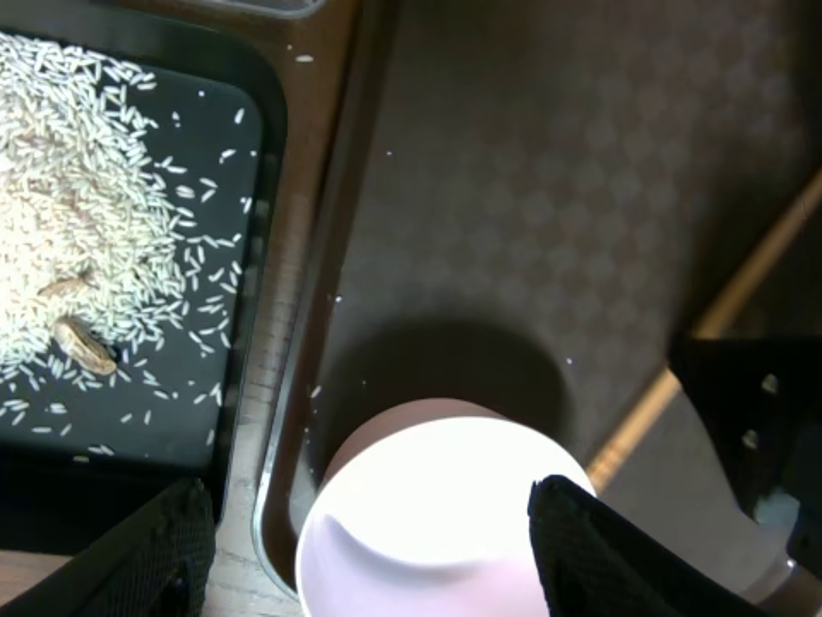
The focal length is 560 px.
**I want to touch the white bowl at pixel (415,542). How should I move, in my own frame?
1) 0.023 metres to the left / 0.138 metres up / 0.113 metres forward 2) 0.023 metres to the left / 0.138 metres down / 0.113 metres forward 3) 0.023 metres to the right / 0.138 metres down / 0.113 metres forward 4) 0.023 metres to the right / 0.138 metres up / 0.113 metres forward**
3

